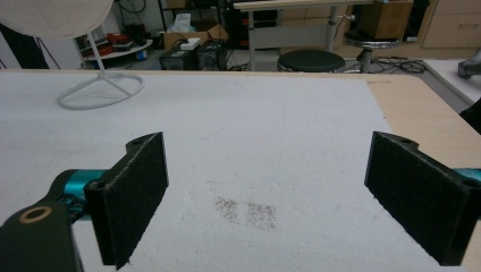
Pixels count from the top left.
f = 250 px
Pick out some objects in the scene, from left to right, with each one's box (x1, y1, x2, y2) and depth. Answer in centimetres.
1. white desk: [0, 71, 481, 272], 23.9 cm
2. white wire stand: [58, 33, 144, 110], 43.5 cm
3. cardboard box: [163, 18, 228, 50], 269.4 cm
4. white desk: [234, 0, 373, 71], 185.7 cm
5. black round stool: [277, 50, 345, 73], 119.1 cm
6. black round stool: [344, 29, 402, 74], 144.4 cm
7. cardboard box: [360, 0, 413, 39], 129.5 cm
8. wooden drawer cabinet: [423, 0, 481, 48], 214.6 cm
9. white desk: [424, 59, 481, 105], 167.8 cm

